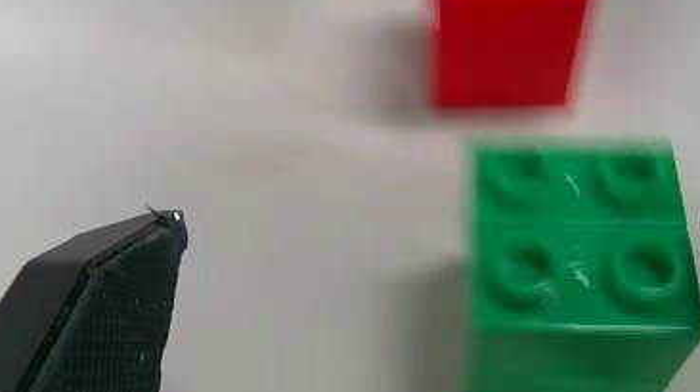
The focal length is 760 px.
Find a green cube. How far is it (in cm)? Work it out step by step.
Pixel: (586, 306)
Opposite edges: (473, 277), (696, 282)
Span in the image = √((696 - 473)² + (282 - 277)²) = 223 px
Physical span ≈ 3.0 cm
Depth = focal length × physical span / span in the image = 760 × 3.0 / 223 = 10.2 cm
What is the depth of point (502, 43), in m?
0.142
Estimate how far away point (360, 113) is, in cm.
16.1
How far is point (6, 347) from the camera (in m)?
0.065
